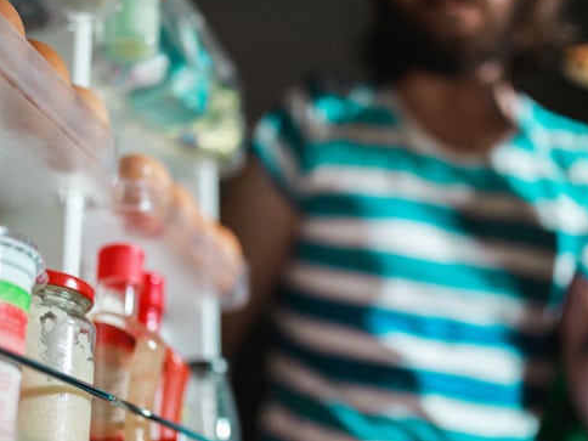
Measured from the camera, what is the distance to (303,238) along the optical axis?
4.34 ft

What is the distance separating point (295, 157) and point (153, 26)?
22.5 inches

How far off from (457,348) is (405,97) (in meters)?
0.45

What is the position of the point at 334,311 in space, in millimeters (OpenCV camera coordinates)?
(61, 135, 1243)

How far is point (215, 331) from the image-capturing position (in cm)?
107

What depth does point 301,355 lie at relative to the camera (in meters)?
1.27

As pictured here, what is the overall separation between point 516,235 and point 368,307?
256 mm

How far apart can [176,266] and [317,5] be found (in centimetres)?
186

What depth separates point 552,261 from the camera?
1245 mm

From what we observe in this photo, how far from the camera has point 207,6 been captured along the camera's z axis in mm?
2693

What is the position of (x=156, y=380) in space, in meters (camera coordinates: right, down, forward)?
(-0.11, 0.13, 0.70)

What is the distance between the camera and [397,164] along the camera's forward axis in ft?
4.29

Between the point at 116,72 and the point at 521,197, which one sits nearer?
the point at 116,72

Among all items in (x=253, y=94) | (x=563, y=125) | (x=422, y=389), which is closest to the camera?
(x=422, y=389)

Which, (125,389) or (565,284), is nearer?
(125,389)

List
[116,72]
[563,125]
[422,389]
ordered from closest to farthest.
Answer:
[116,72], [422,389], [563,125]

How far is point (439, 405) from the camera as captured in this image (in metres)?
1.15

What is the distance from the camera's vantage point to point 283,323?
1330 mm

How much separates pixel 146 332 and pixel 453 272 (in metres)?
0.62

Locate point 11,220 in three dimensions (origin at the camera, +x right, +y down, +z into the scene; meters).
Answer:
(-0.25, 0.00, 0.76)

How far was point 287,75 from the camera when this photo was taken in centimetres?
260

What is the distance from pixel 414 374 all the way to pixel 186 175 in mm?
417
